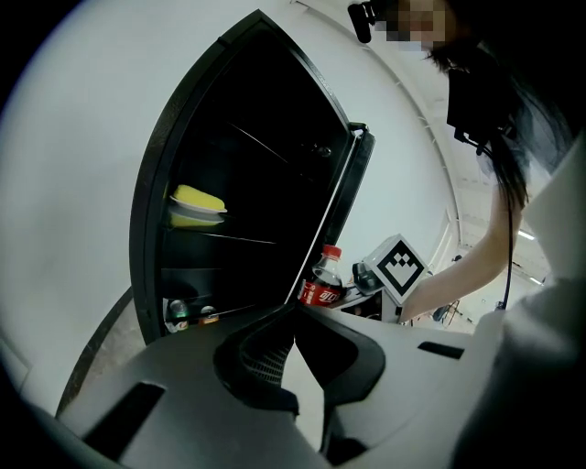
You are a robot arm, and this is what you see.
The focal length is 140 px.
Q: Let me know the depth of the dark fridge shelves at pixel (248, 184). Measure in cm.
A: The depth is 48.4 cm.
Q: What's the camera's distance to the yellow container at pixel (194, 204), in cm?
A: About 31.4 cm from the camera.
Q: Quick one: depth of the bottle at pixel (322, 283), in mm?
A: It's 180 mm away.
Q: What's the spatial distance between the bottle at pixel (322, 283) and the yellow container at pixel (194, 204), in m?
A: About 0.359 m.
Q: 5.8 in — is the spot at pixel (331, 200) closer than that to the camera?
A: No
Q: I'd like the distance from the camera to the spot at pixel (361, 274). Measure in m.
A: It's roughly 0.196 m from the lens.
